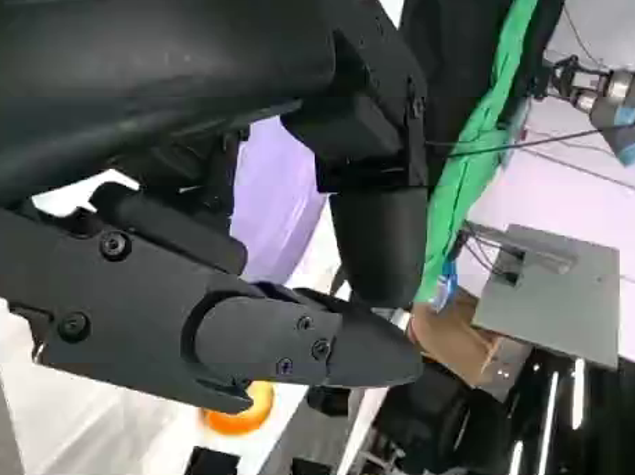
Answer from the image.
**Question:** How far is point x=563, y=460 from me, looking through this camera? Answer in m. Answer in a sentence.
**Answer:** In this image, the depth of point x=563, y=460 is roughly 5.200 m.

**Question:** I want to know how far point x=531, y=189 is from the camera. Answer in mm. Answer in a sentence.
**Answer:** The z-distance from the camera to point x=531, y=189 is 2264 mm.

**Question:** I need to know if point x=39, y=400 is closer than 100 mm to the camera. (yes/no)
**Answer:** No

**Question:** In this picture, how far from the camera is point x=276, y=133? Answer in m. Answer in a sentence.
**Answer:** Point x=276, y=133 sits 0.398 m from the camera.

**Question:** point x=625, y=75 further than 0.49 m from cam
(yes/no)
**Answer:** Yes

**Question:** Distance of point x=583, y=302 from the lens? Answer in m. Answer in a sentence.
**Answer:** In camera coordinates, point x=583, y=302 has a depth of 1.426 m.

